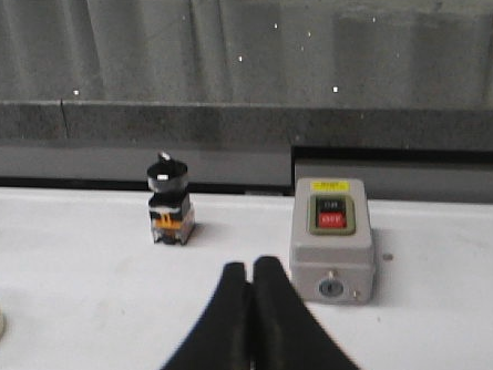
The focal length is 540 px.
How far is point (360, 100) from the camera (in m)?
0.506
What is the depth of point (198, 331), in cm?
8.4
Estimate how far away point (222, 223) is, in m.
0.503
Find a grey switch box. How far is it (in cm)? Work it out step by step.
Location: (332, 258)
Opposite edges: (291, 240), (372, 240)
Span in pixels = 372 - 291 = 81 px
Real span ≈ 5.6 cm
Depth = focal length * real span / span in pixels = 540 * 5.6 / 81 = 37.3 cm
